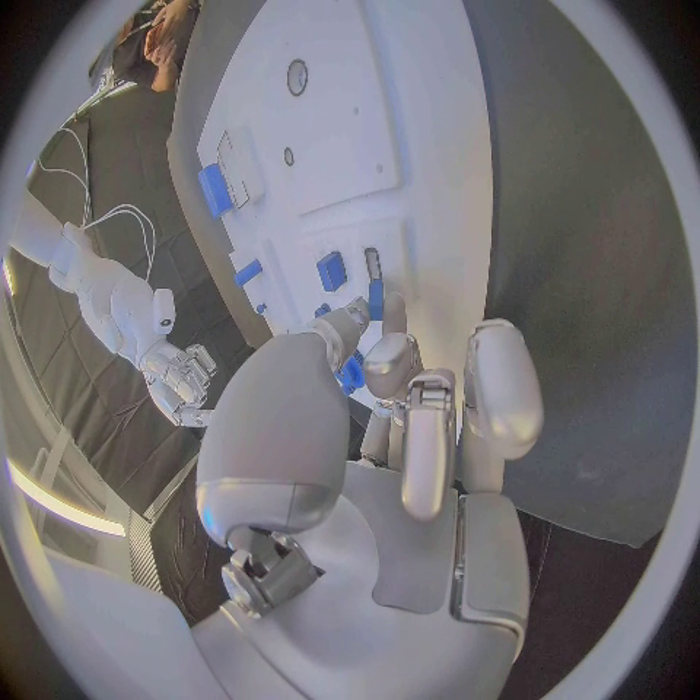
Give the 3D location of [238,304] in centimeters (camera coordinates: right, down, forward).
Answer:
(-31.7, -11.1, 48.1)

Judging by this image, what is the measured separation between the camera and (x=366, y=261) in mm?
137

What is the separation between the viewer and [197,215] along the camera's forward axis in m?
0.356

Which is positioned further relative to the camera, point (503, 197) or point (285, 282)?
point (285, 282)

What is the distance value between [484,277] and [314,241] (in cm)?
13.6

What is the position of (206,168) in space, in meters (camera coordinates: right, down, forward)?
(-0.198, -0.201, 0.176)

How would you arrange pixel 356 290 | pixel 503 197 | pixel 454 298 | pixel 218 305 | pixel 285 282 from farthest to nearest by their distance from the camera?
pixel 218 305 > pixel 285 282 > pixel 356 290 > pixel 454 298 > pixel 503 197

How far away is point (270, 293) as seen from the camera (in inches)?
10.45

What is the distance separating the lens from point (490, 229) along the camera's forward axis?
0.081m

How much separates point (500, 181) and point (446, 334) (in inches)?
3.52

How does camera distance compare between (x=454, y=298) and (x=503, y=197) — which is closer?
(x=503, y=197)

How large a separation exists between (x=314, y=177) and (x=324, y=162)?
0.015 m

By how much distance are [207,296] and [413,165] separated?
1.184m

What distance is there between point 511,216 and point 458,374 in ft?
0.333

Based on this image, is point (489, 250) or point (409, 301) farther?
point (409, 301)

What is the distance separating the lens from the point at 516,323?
0.331 feet

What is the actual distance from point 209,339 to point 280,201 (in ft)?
3.676

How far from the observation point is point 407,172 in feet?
0.296

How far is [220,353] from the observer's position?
42.02 inches

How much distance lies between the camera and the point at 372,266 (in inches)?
5.35

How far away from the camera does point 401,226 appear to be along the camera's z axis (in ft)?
0.352

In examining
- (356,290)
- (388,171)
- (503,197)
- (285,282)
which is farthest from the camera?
(285,282)

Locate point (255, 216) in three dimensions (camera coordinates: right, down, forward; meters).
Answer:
(-0.121, -0.136, 0.203)
